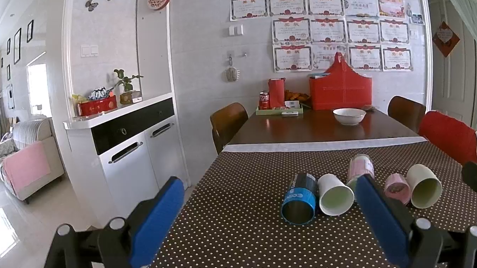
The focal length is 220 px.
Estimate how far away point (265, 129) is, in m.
1.05
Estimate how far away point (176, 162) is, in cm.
165.9
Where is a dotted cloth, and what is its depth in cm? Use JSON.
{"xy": [228, 257], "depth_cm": 31.7}
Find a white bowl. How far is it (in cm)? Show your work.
Position in the image: (350, 117)
Edge pixels: (334, 116), (364, 116)
Size in the image = 364 − 334 = 30 px
Actual size ≈ 14.8 cm
Depth = focal length × actual size ÷ size in the image = 220 × 14.8 ÷ 30 = 108.5 cm
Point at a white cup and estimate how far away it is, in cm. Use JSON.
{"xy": [336, 197], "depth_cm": 42.8}
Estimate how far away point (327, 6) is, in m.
1.41
